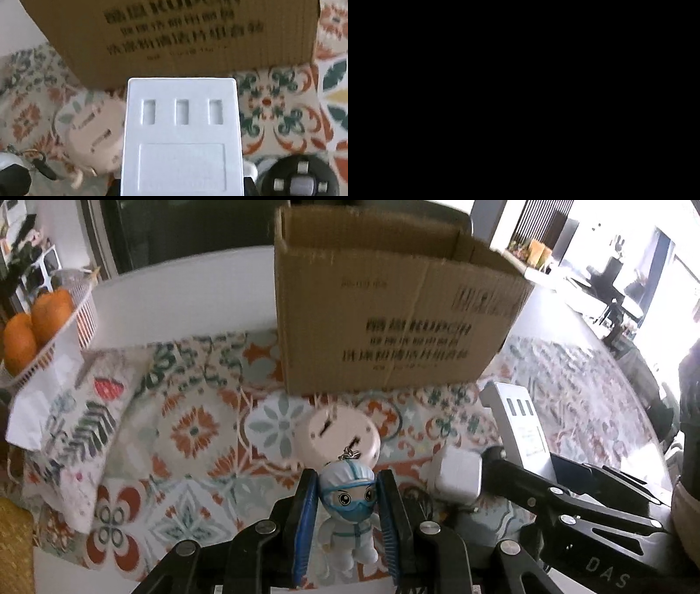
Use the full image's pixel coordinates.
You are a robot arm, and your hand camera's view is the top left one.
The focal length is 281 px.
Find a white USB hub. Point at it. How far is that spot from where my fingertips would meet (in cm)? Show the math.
Where the fingertips would meet: pixel (183, 191), depth: about 12.9 cm
White USB hub: pixel (182, 169), depth: about 10.4 cm
Ahead = object depth - fingertip depth = 10.4 - 12.9 = -2.5 cm
Right of the fingertips: about -0.1 cm
Down from the fingertips: about -1.6 cm
Total distance = sqrt(ahead^2 + right^2 + down^2) = sqrt((-2.5)^2 + (-0.1)^2 + (-1.6)^2) = 3.0 cm
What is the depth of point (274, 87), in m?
0.24
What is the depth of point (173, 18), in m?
0.20
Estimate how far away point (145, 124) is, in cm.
11.1
